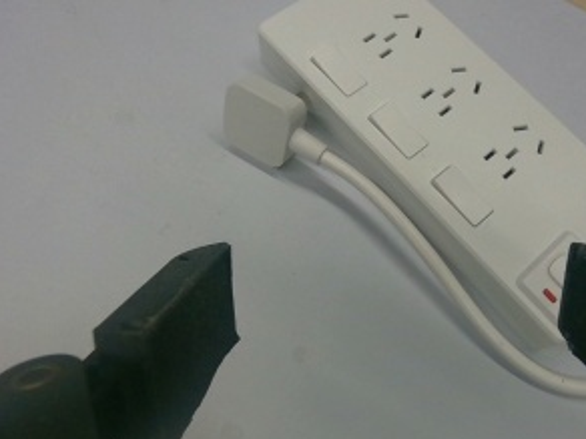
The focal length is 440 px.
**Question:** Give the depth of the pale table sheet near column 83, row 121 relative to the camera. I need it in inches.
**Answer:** 8.8

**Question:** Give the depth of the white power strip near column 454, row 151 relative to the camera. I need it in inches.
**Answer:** 8.1

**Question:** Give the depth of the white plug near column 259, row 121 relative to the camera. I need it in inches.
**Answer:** 8.0

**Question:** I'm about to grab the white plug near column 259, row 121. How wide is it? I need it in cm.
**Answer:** 3.6

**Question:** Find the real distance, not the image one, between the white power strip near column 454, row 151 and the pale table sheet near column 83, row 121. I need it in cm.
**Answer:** 19.0

